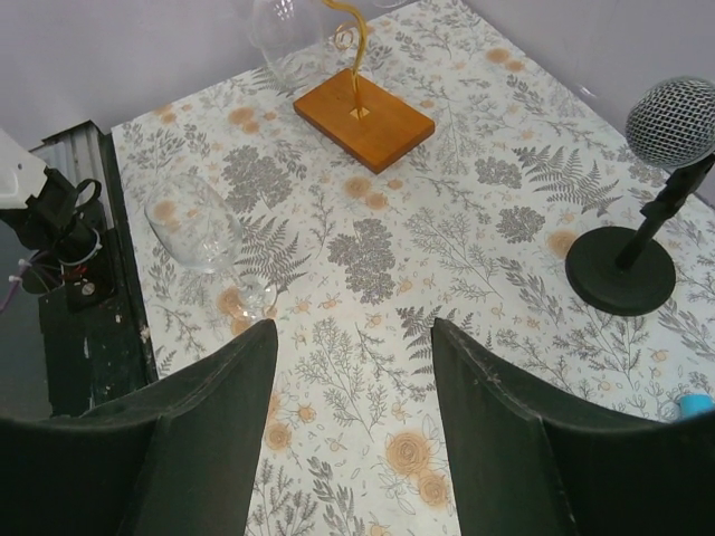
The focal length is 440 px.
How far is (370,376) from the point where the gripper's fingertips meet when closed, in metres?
0.360

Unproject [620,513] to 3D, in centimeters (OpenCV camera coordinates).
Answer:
(2.9, 2.7, 4.9)

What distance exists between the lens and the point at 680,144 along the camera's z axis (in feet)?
0.796

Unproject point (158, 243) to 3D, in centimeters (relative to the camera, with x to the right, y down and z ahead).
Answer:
(-29.4, -4.3, 64.3)

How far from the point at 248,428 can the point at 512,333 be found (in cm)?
43.6

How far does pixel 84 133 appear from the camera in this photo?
813mm

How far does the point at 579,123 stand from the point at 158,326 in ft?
2.154

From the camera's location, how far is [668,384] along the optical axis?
17.48 inches

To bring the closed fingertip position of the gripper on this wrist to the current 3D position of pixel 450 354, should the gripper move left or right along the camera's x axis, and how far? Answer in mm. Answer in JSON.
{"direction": "right", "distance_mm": 27}

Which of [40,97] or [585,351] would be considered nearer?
[585,351]

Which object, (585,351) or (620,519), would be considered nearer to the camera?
(620,519)

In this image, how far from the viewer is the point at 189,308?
1.895ft

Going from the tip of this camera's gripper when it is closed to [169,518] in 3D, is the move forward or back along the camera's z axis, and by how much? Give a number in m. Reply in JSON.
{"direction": "back", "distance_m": 0.080}

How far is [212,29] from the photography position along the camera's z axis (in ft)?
2.544

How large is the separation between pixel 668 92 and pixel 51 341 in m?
0.707

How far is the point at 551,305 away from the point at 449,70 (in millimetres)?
452

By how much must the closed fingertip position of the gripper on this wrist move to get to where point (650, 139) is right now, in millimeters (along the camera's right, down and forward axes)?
(171, -97, 102)

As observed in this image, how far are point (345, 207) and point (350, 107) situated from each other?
187 millimetres

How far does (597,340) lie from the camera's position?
1.566 feet

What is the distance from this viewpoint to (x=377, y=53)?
2.611 feet

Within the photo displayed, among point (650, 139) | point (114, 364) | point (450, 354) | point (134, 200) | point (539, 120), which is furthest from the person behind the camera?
point (134, 200)

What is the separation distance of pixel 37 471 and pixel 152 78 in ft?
2.991

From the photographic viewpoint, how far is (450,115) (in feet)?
2.248

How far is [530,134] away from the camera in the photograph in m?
0.641

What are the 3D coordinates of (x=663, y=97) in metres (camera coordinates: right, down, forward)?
(0.177, -0.101, 0.251)

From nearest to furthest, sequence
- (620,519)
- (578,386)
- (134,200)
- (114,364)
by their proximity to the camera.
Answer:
(620,519)
(578,386)
(114,364)
(134,200)

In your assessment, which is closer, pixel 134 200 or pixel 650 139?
pixel 650 139
